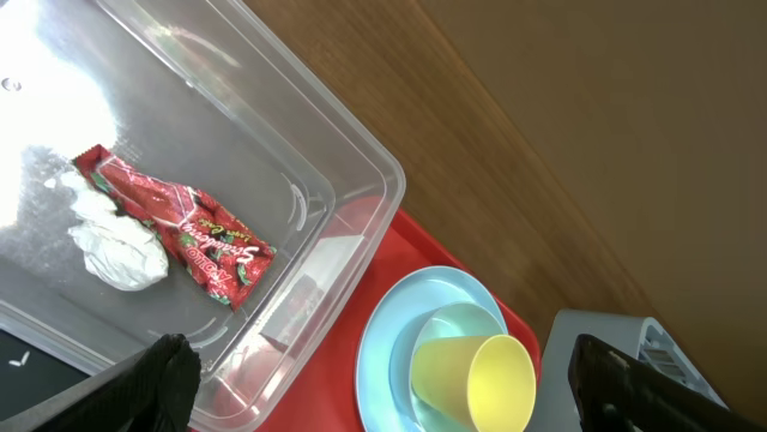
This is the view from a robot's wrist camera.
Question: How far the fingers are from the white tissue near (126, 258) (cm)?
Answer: 19.7 centimetres

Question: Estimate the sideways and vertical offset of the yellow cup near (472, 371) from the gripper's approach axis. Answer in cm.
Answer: 6.4 centimetres to the right and 14.8 centimetres down

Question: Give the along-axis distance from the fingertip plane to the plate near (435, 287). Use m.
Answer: 0.243 metres

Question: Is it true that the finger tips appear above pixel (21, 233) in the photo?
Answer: Nope

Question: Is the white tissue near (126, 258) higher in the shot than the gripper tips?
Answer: Yep

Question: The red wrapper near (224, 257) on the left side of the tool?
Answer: Yep

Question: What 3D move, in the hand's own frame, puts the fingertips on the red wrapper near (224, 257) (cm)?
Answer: 11.2 centimetres to the left, 7.4 centimetres down and 16.2 centimetres forward

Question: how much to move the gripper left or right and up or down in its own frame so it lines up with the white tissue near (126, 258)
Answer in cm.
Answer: 14.9 centimetres to the left and 4.8 centimetres down

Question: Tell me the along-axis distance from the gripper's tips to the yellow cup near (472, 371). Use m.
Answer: 0.129 metres

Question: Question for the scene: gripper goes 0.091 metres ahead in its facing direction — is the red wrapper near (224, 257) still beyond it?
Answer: Yep

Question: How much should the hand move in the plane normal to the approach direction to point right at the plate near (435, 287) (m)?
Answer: 0.051 metres to the right and 0.158 metres down

